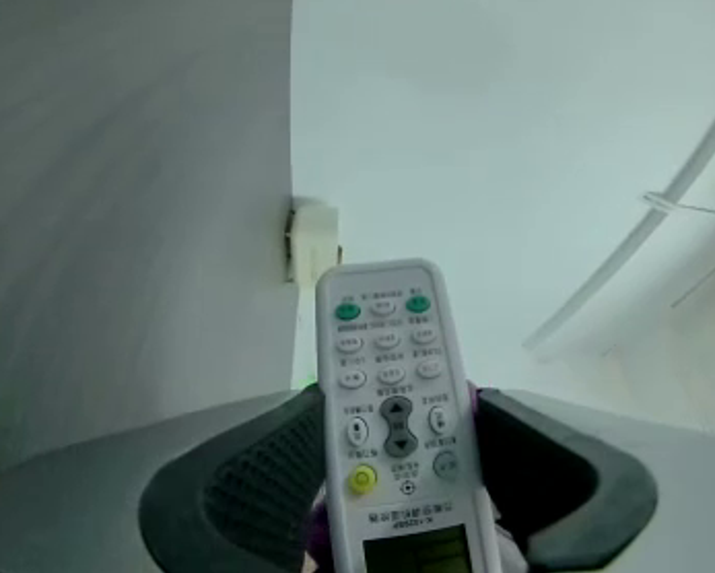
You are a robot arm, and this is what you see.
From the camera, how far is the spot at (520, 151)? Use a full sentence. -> Measured from the camera, the spot at (520, 151) is 711 millimetres away.
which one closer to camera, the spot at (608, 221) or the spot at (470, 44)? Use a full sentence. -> Between the spot at (608, 221) and the spot at (470, 44), the one closer to the camera is the spot at (470, 44).
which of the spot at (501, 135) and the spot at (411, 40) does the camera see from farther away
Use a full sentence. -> From the camera's viewpoint, the farther of the spot at (501, 135) and the spot at (411, 40) is the spot at (501, 135).
